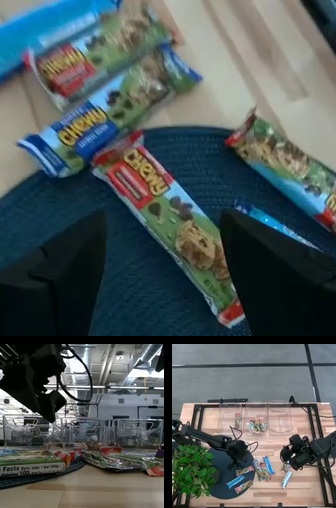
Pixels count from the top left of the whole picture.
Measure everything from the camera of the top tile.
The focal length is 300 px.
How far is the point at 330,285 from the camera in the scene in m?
0.059

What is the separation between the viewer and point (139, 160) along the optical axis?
0.184 m

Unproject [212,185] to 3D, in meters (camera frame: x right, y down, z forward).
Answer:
(0.029, 0.012, 0.209)

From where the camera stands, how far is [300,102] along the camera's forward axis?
0.265 metres

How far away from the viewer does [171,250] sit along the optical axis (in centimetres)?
17.6

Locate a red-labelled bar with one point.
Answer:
(178, 219)

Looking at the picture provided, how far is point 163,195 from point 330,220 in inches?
4.58

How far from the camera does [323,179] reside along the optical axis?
0.717ft

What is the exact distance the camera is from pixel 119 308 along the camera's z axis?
166 millimetres

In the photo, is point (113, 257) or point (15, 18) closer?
point (113, 257)

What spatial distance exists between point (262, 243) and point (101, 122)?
0.134 metres

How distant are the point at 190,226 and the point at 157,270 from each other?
1.31 inches

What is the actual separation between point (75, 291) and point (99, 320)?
10.9 cm

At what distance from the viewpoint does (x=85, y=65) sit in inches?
7.88

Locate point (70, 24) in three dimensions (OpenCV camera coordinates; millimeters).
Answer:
(-69, -102, 208)

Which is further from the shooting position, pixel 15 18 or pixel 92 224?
pixel 15 18

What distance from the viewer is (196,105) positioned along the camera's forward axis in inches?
9.11

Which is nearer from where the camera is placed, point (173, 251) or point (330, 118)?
point (173, 251)
